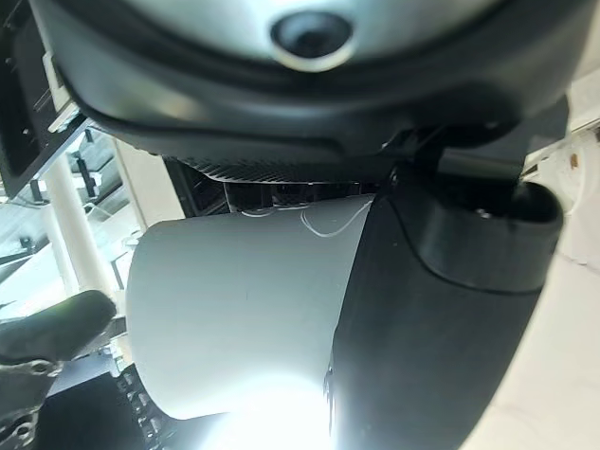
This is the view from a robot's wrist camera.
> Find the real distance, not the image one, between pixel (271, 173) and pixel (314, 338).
Just about 5.2 centimetres.
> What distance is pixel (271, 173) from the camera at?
It's 8.2 centimetres away.
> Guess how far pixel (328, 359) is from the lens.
It's 8.7 centimetres away.
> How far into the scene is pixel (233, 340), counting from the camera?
Its depth is about 9.2 centimetres.
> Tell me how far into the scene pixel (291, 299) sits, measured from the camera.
Roughly 8.9 centimetres.
